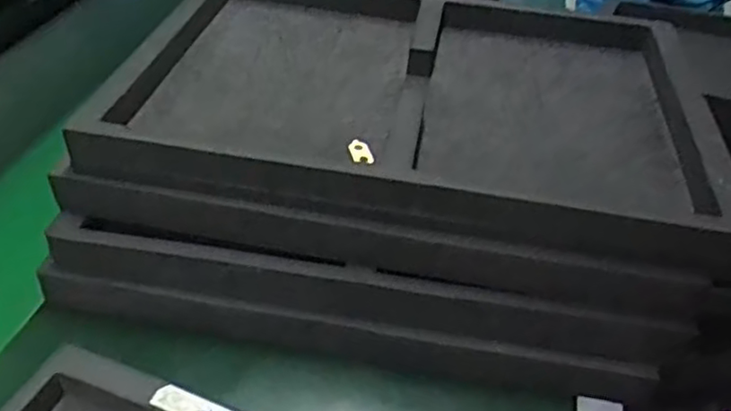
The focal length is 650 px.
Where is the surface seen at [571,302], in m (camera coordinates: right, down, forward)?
(0.133, 0.063, 0.422)

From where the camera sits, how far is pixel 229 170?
42.5 cm

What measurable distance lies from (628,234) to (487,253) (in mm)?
85

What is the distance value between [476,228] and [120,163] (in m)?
0.24

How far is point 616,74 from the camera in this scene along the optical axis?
1.778 feet

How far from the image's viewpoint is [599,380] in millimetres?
447

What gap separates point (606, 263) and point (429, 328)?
123 mm

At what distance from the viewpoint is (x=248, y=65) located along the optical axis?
53.5 centimetres

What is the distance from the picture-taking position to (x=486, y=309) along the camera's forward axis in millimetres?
434

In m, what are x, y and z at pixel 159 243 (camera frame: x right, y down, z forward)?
(-0.138, 0.025, 0.439)

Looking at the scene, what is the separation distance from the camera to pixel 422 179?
0.40 metres

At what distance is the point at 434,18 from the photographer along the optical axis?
54.9cm

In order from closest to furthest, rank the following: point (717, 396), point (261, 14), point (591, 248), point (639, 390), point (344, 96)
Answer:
point (591, 248), point (639, 390), point (344, 96), point (261, 14), point (717, 396)

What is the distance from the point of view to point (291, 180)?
41.9cm

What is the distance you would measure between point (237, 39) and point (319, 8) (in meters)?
0.09

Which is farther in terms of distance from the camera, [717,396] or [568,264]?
[717,396]

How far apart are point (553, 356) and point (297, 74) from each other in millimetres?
289

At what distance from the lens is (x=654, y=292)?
41.0cm

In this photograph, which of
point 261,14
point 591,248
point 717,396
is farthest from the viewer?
point 717,396

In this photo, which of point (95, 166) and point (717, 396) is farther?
point (717, 396)

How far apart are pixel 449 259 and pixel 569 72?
21.8 centimetres

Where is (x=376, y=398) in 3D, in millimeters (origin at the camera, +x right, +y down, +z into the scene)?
(7, 130, 442)

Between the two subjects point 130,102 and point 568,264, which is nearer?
point 568,264
